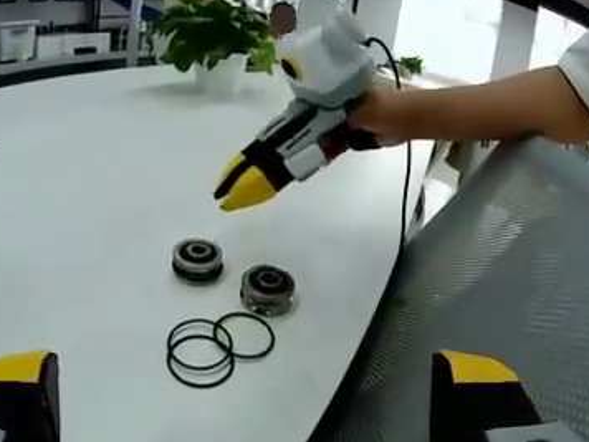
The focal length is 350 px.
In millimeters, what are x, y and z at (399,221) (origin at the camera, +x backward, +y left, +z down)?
(-443, -137, 1)

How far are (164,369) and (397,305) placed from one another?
8.44 inches

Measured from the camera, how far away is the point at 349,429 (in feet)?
0.641

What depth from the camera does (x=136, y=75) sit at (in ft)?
3.521

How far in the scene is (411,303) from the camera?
0.990 feet

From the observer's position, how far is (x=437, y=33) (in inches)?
187.56

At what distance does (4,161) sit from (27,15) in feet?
8.213

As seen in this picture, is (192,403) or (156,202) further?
(156,202)

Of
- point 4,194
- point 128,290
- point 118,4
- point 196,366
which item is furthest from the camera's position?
point 118,4

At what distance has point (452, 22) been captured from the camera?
4.603 metres

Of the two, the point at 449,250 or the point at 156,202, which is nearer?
the point at 449,250

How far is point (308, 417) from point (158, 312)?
131 mm

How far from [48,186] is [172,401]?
32.2 cm

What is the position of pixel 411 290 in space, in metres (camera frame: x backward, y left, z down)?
(-0.319, -0.112, 0.067)

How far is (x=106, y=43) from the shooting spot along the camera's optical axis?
2.195 metres

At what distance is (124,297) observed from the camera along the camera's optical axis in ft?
0.797

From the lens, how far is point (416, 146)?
31.55 inches
